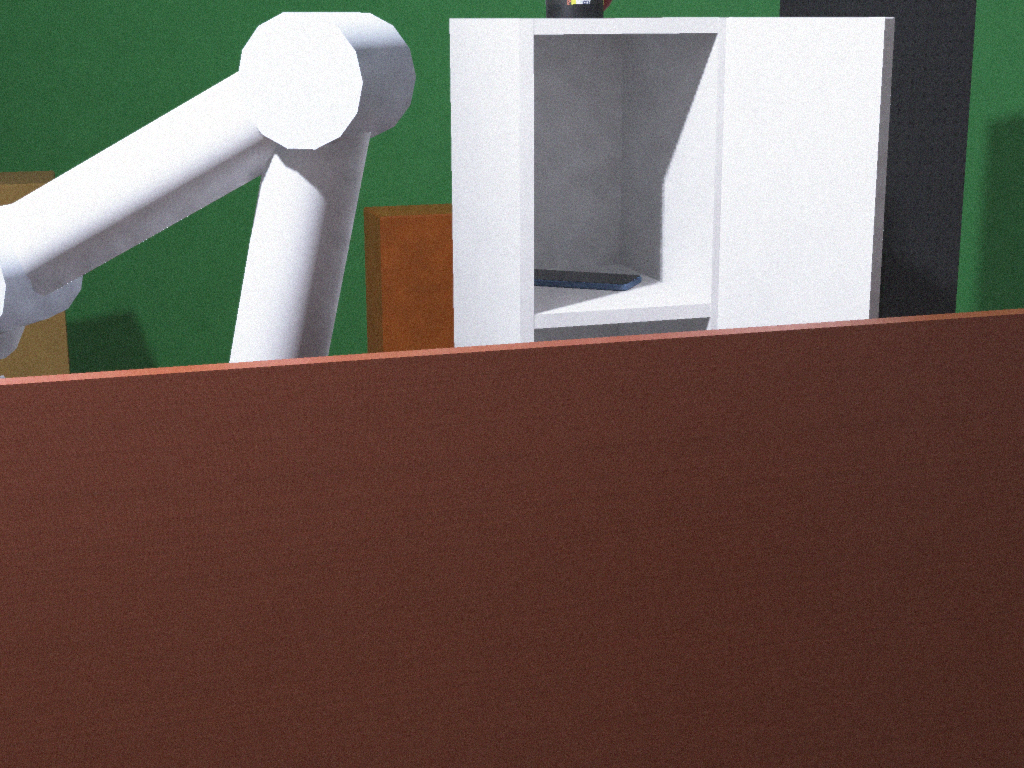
I wonder if the spot at pixel (284, 582) is further away from the camera than the spot at pixel (339, 325). True or false? Answer: false
What's the depth of the spot at pixel (453, 668) in this frame, in millimeters? Answer: The picture puts the spot at pixel (453, 668) at a depth of 1158 mm.
i need the depth for the phone at (585, 280)
(in millimeters) Answer: The depth at the phone at (585, 280) is 1757 mm.
